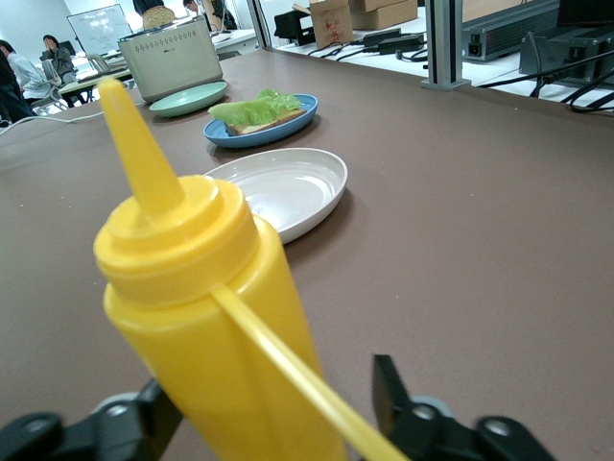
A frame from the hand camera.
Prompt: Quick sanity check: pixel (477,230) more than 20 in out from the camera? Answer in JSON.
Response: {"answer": false}

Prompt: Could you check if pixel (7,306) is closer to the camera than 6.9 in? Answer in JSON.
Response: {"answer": false}

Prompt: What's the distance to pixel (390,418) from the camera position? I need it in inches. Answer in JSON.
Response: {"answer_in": 4.6}

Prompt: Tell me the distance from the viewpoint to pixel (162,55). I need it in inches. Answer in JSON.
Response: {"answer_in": 40.5}

